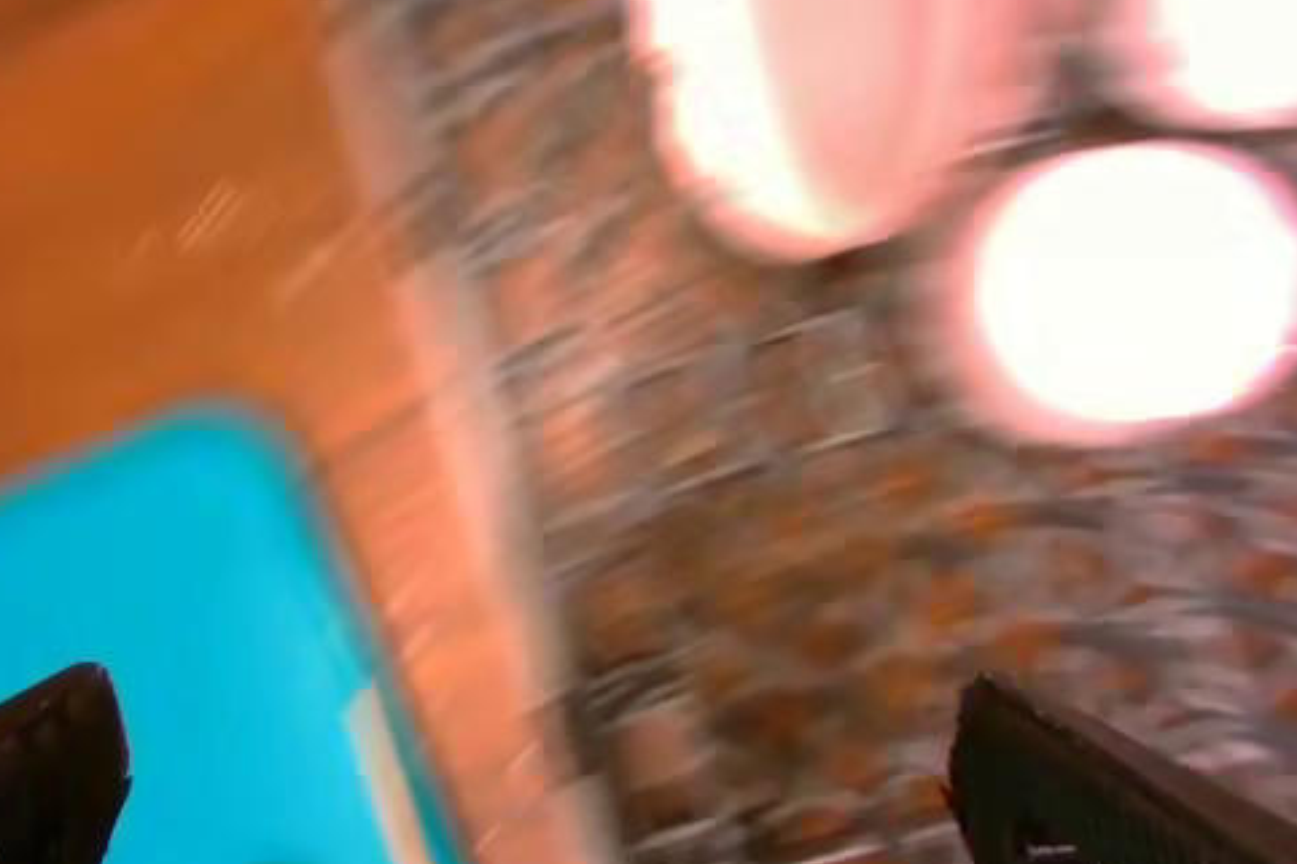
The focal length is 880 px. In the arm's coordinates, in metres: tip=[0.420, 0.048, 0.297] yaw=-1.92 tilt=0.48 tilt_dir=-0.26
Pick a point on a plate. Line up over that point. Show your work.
Plate: at (800, 49)
Going straight down, the gripper lands at: (572, 509)
Offset right in the image ≈ 0.085 m
Offset up in the image ≈ 0.175 m
Image right, in the arm's axes = (cos(yaw), sin(yaw)) = (cos(-1.92), sin(-1.92)) = (-0.342, -0.940)
Image up, in the arm's axes = (-sin(yaw), cos(yaw)) = (0.940, -0.342)
Move = offset right · image right + offset up · image up = 0.085 · (-0.342, -0.940) + 0.175 · (0.940, -0.342) = (0.135, -0.140) m
Goal = tip + move = (0.420, 0.048) + (0.135, -0.140) = (0.555, -0.092) m
Length of the move = √(0.135² + (-0.140)²) = 0.194 m
Lined up to begin with (within 0.02 m)? 0.194 ≥ 0.02, so no
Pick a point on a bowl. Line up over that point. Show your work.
Bowl: at (1139, 278)
Going straight down, the gripper lands at: (572, 509)
Offset right in the image ≈ 0.196 m
Offset up in the image ≈ 0.086 m
Image right, in the arm's axes = (cos(yaw), sin(yaw)) = (cos(-1.92), sin(-1.92)) = (-0.342, -0.940)
Image up, in the arm's axes = (-sin(yaw), cos(yaw)) = (0.940, -0.342)
Move = offset right · image right + offset up · image up = 0.196 · (-0.342, -0.940) + 0.086 · (0.940, -0.342) = (0.014, -0.214) m
Goal = tip + move = (0.420, 0.048) + (0.014, -0.214) = (0.434, -0.166) m
Length of the move = √(0.014² + (-0.214)²) = 0.214 m
Lined up to begin with (within 0.02 m)? 0.214 ≥ 0.02, so no
